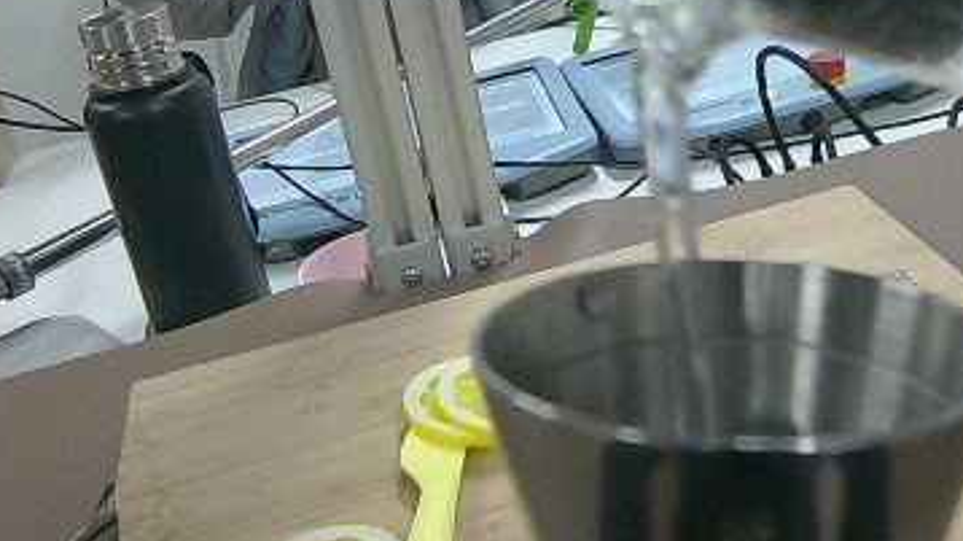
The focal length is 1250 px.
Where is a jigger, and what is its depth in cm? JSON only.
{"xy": [698, 372], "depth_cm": 15.2}
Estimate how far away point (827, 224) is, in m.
0.552
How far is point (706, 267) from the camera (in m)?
0.157
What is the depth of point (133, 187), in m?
0.692
